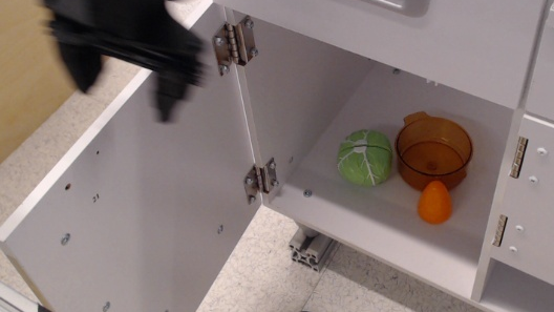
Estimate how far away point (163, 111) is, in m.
0.40
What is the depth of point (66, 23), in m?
0.38
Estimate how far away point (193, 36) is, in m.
0.37
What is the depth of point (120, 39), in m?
0.36
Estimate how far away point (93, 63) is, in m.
0.41
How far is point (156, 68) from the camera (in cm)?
37.5
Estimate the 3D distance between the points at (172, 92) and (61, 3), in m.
0.08
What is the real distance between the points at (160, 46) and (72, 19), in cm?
5.4
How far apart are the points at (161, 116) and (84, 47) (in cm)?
6.2
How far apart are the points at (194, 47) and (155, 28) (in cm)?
2.7
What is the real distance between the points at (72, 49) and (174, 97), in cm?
6.6
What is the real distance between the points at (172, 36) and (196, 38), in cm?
1.4
